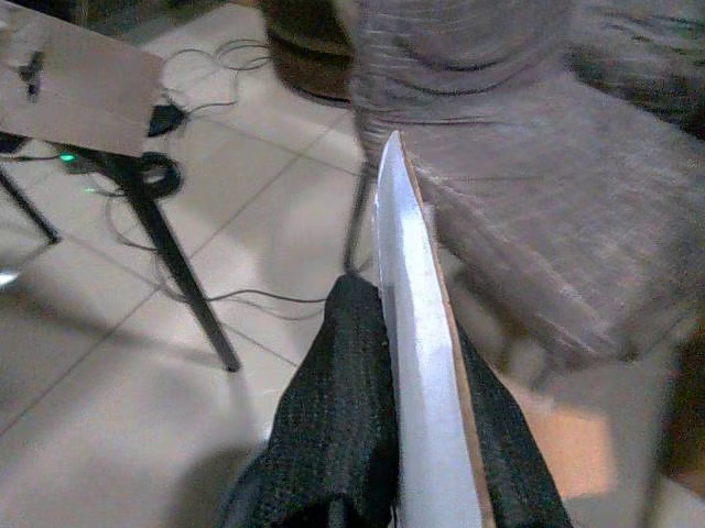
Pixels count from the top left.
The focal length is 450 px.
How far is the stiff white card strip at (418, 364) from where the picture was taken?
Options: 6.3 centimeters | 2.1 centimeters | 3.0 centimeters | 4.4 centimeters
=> 6.3 centimeters
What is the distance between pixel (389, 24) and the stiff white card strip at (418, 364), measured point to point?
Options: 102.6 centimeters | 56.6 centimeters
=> 56.6 centimeters
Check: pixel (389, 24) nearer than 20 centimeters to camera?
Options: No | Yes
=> No
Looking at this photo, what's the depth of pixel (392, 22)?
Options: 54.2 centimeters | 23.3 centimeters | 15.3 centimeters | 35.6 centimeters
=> 54.2 centimeters
